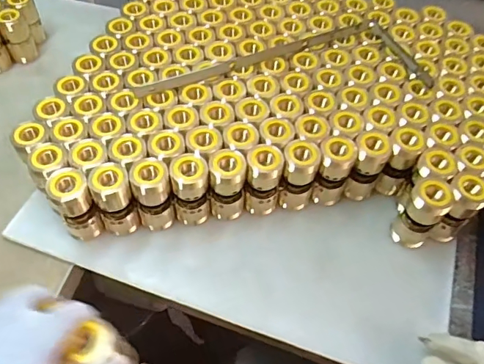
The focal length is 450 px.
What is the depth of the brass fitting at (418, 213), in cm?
50.4
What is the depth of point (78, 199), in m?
0.478
